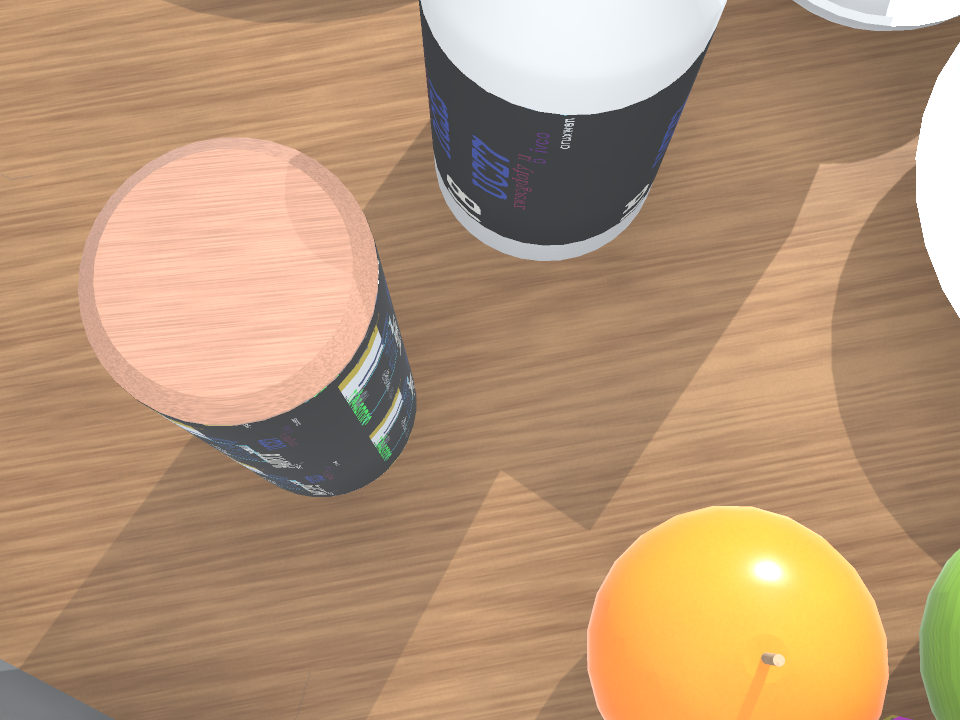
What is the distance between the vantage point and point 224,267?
0.641 ft

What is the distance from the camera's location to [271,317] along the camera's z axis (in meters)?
0.194

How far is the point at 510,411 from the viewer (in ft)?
1.070

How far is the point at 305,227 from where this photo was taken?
7.76 inches

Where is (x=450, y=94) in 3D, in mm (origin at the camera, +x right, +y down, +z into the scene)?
(-7, -60, 256)

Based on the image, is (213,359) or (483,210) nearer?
(213,359)

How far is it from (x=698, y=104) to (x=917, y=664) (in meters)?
0.175

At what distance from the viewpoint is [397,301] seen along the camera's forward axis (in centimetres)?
33.3

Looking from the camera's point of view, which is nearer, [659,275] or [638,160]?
[638,160]

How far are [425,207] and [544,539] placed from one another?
0.105 meters

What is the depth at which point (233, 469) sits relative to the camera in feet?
1.057

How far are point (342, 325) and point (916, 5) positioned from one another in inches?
9.48

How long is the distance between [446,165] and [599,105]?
81 mm

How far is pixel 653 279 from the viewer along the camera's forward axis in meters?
0.335

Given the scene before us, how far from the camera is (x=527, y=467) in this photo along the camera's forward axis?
1.058 feet

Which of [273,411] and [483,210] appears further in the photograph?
[483,210]

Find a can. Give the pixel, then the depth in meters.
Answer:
(252, 313), 0.194 meters

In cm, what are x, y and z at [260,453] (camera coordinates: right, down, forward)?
(-4.4, 1.9, 22.8)
